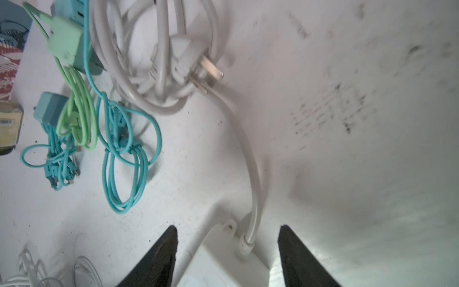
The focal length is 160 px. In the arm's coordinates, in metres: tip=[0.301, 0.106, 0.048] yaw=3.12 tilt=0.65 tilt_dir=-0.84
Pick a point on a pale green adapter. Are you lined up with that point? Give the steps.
Pale green adapter: pixel (64, 42)
Spot straight below the gripper: (248, 208)
Offset right in the image: about -0.196 m
Offset up in the image: about 0.151 m
Image right, in the arm's axes = (cos(yaw), sin(yaw)) = (cos(3.12), sin(3.12)) = (-1.000, 0.022)
Image up, in the arm's axes = (-sin(yaw), cos(yaw)) = (-0.022, -1.000)
Move = offset right * image right + offset up * image up = -0.196 * (-1.000, 0.022) + 0.151 * (-0.022, -1.000) = (0.193, -0.155) m
Goal = tip + move = (0.301, 0.106) + (0.193, -0.155) = (0.494, -0.049) m
Distance to move = sqrt(0.193^2 + (-0.155)^2) = 0.248 m
Lined up (within 0.02 m)? 0.248 >= 0.02, so no
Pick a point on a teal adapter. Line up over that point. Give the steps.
Teal adapter: pixel (51, 109)
Spot straight below the gripper: (248, 208)
Offset right in the image: about -0.251 m
Offset up in the image: about 0.087 m
Image right, in the arm's axes = (cos(yaw), sin(yaw)) = (cos(3.12), sin(3.12)) = (-1.000, 0.022)
Image up, in the arm's axes = (-sin(yaw), cos(yaw)) = (-0.022, -1.000)
Move = offset right * image right + offset up * image up = -0.251 * (-1.000, 0.022) + 0.087 * (-0.022, -1.000) = (0.249, -0.093) m
Goal = tip + move = (0.301, 0.106) + (0.249, -0.093) = (0.550, 0.013) m
Distance to move = sqrt(0.249^2 + (-0.093)^2) = 0.266 m
Lined up before moving (within 0.02 m)? 0.266 >= 0.02, so no
